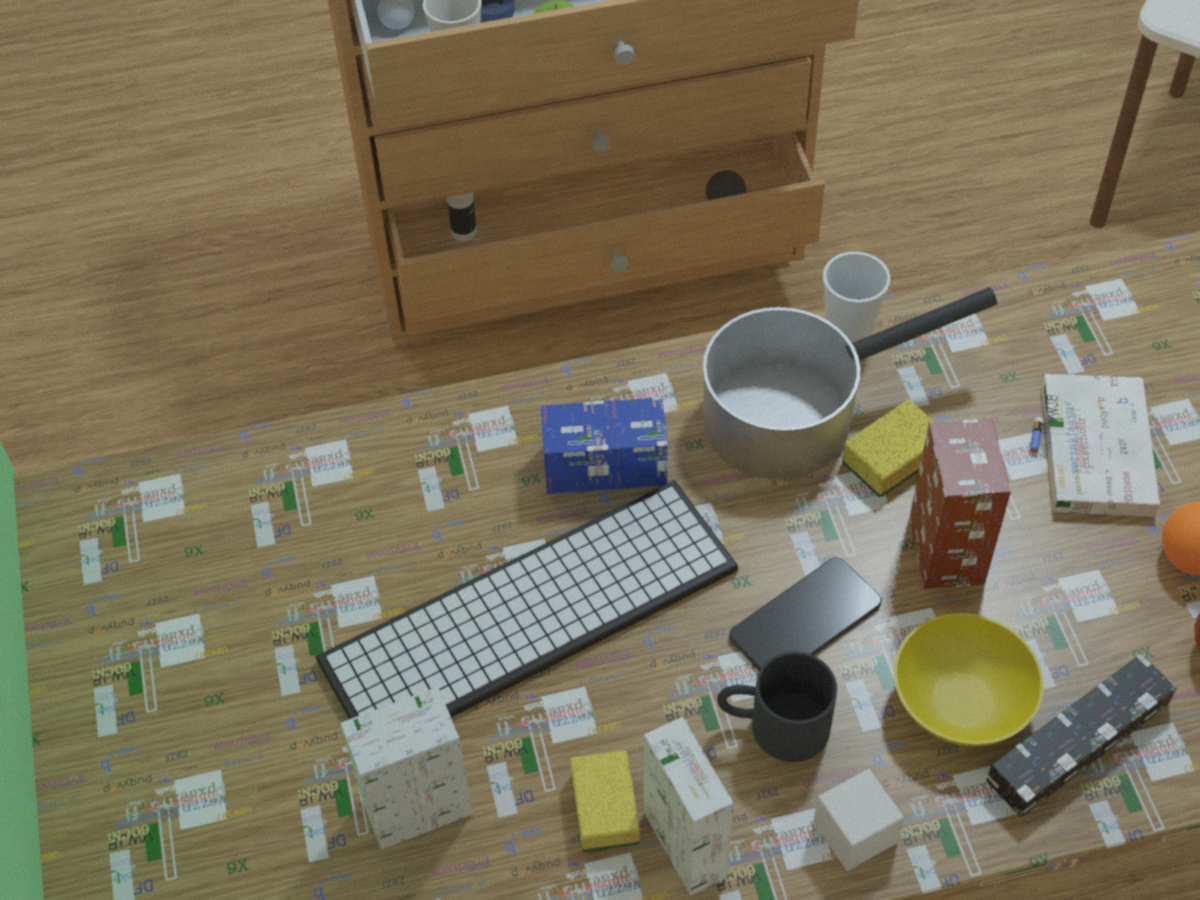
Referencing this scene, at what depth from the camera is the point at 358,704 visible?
1.860 metres

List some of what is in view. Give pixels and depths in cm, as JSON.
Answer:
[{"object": "mug", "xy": [788, 705], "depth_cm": 186.4}]

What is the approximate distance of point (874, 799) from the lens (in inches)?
68.57

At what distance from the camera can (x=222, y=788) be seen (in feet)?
5.993

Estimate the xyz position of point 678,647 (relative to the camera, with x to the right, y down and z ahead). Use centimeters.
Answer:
(8.1, 20.5, 191.0)

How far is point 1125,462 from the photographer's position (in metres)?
2.007

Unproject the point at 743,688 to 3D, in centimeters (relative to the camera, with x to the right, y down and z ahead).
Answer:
(14.0, 23.3, 179.9)

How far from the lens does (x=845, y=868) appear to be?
176.1cm

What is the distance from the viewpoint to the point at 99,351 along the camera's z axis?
3122mm

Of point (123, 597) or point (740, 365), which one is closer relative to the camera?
point (123, 597)

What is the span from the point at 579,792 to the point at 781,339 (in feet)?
1.959

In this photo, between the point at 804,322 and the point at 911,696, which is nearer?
the point at 911,696

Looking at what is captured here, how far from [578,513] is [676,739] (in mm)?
407

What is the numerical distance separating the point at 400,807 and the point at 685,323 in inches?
60.66

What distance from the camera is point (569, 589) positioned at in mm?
1935

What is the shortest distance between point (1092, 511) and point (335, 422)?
84.4cm

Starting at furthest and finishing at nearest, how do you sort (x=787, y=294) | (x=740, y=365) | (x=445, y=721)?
(x=787, y=294)
(x=740, y=365)
(x=445, y=721)

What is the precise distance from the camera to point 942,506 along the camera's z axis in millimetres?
1823
